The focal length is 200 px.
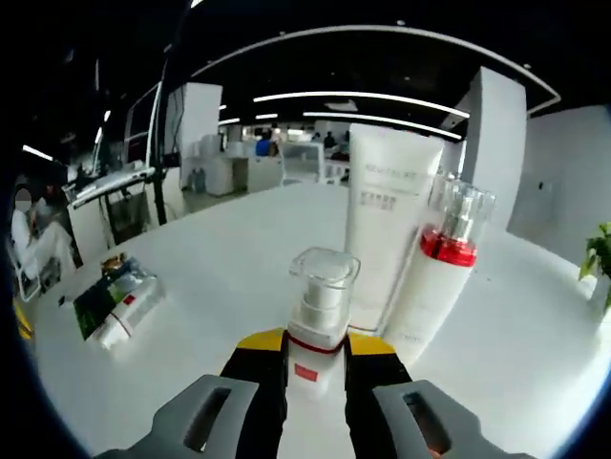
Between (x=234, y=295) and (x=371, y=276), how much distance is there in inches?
6.74

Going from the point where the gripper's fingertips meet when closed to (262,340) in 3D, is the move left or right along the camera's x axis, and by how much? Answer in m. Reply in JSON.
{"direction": "left", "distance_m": 0.038}

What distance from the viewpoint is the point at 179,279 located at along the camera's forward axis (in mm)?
230

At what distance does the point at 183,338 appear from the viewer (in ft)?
0.50

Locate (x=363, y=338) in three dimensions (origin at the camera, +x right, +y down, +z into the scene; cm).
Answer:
(2.4, 5.2, 9.7)

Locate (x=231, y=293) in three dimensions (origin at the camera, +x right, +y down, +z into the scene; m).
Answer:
(-0.107, 0.066, 0.228)

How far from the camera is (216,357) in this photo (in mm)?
145

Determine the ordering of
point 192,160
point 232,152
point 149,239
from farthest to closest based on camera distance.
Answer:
point 192,160, point 232,152, point 149,239

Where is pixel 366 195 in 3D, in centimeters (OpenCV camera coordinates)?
(2.9, -2.6, 11.8)

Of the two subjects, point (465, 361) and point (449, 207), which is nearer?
point (449, 207)

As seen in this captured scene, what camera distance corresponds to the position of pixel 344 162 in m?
2.58

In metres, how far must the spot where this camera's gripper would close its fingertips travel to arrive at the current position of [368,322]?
0.04

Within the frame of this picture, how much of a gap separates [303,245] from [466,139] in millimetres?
3077

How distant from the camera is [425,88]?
2.78 meters

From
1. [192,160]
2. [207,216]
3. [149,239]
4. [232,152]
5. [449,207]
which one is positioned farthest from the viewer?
[192,160]

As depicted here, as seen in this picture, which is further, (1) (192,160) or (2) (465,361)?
(1) (192,160)

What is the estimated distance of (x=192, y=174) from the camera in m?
3.33

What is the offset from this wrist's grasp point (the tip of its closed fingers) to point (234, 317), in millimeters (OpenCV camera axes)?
(-102, 29, 66)

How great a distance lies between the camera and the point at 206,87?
9.465ft

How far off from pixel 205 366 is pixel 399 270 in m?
0.18

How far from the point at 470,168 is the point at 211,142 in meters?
4.08

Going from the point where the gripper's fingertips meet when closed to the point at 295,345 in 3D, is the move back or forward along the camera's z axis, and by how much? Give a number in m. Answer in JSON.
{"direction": "back", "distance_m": 0.034}

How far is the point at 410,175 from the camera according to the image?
0.355 feet

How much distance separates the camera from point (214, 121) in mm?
3458

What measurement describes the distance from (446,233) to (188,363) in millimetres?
227

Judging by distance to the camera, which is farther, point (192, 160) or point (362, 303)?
point (192, 160)

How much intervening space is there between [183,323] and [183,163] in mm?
4314
